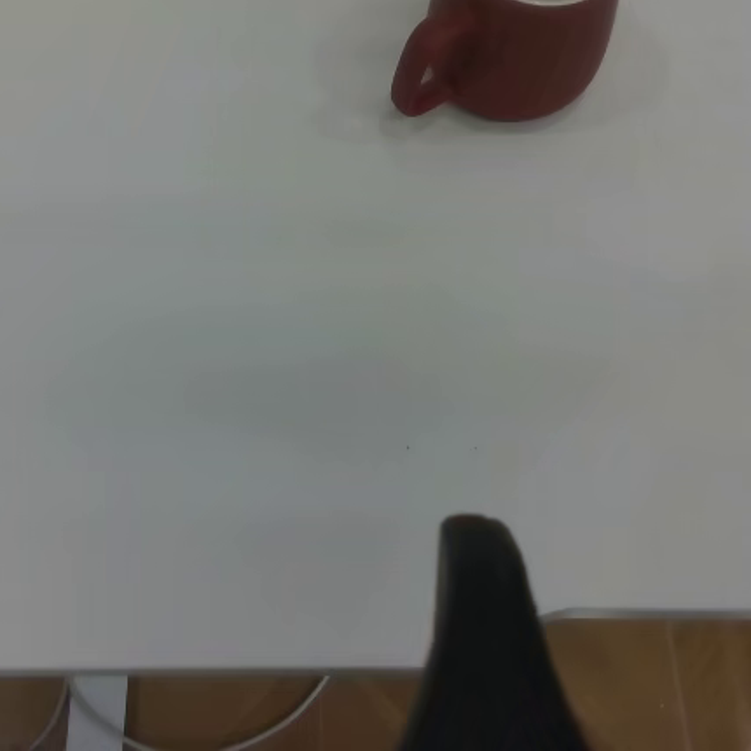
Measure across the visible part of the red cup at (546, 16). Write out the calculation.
Physical span ≈ 8.8 cm
Edges: (428, 11), (613, 19)
Apparent span = √((613 - 428)² + (19 - 11)²) = 185 px
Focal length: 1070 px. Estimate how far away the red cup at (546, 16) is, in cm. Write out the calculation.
Distance = focal length · physical span / apparent span = 1070 · 8.8 / 185 = 50.9 cm
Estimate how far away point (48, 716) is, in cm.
127.2
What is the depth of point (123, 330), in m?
0.508
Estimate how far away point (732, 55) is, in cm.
58.7
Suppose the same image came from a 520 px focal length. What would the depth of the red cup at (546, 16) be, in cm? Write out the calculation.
Distance = focal length · physical span / apparent span = 520 · 8.8 / 185 = 24.7 cm
